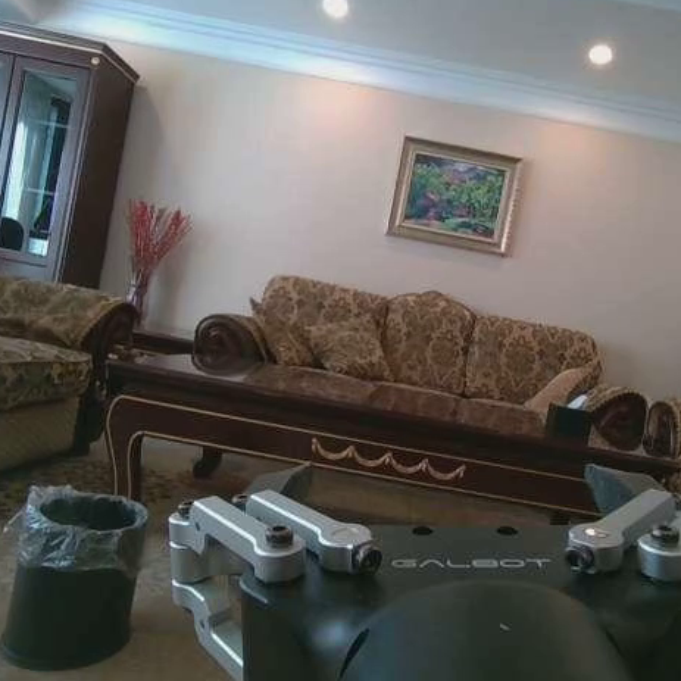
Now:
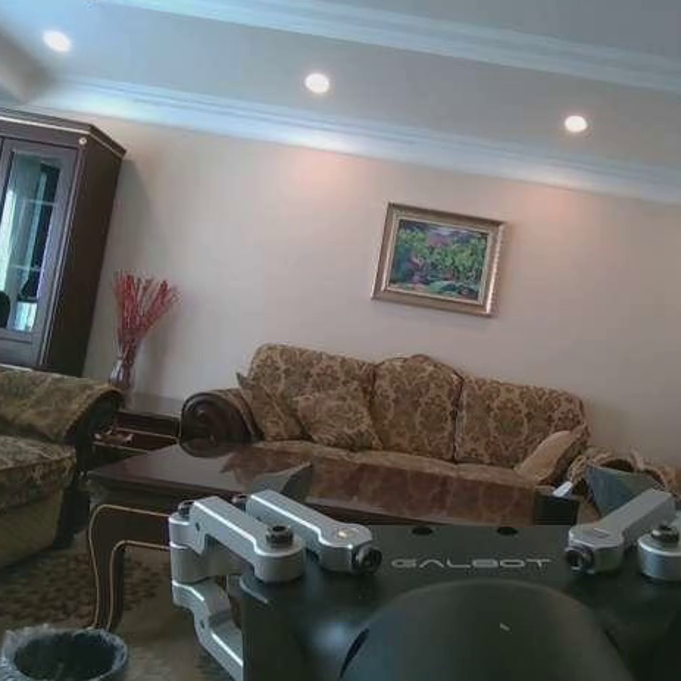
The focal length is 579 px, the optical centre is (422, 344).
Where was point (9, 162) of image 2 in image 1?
[21, 80]
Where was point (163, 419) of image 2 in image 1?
[177, 341]
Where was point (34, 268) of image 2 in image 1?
[48, 192]
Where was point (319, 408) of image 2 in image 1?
[332, 337]
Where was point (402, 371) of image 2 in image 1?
[414, 306]
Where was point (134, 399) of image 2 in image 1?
[148, 326]
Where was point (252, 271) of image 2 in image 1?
[265, 202]
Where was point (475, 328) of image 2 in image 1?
[489, 266]
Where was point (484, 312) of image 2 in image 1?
[499, 250]
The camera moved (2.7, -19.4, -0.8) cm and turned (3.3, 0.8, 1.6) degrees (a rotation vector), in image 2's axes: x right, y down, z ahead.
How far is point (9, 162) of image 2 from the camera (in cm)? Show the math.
In image 1: (21, 80)
Lens distortion: small
Without the rotation = (21, 80) rotated by (-3.3, -0.8, -1.6) degrees = (12, 128)
Shift in y = 128 − 162 = -34 px
Pixels from centre = 128 − 344 = -216 px
Depth = (focal length × move down − pixels from centre × move ahead) ÷ shift = (579 × (-19.4) − (-216) × (-0.8)) ÷ (-34) = (-11232.6 − 172.8) ÷ (-34) = -11405.4 ÷ (-34) = 335.5 cm
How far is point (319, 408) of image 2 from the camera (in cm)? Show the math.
In image 1: (332, 337)
Lens distortion: small
Without the rotation = (332, 337) rotated by (-3.3, -0.8, -1.6) degrees = (324, 373)
Shift in y = 373 − 408 = -35 px
Pixels from centre = 373 − 344 = 29 px
Depth = (focal length × move down − pixels from centre × move ahead) ÷ shift = (579 × (-19.4) − 29 × (-0.8)) ÷ (-35) = (-11232.6 − (-23.2)) ÷ (-35) = -11209.4 ÷ (-35) = 320.3 cm
